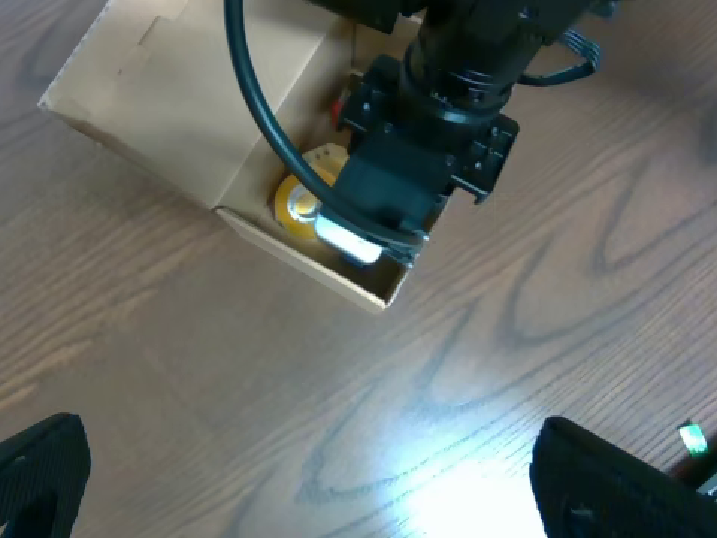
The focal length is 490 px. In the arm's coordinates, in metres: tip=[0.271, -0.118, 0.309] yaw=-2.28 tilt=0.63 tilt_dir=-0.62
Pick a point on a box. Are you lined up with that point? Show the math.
Box: at (144, 88)
Spot straight below the gripper: (328, 374)
Offset right in the image ≈ -0.136 m
Offset up in the image ≈ 0.211 m
Image right, in the arm's axes = (cos(yaw), sin(yaw)) = (cos(-2.28), sin(-2.28)) = (-0.651, -0.759)
Image up, in the arm's axes = (-sin(yaw), cos(yaw)) = (0.759, -0.651)
Move = offset right × image right + offset up × image up = -0.136 × (-0.651, -0.759) + 0.211 × (0.759, -0.651) = (0.249, -0.034) m
Goal = tip + move = (0.271, -0.118) + (0.249, -0.034) = (0.520, -0.152) m
Distance to move = √(0.249² + (-0.034)²) = 0.251 m
Lined up (within 0.02 m)? 0.251 ≥ 0.02, so no
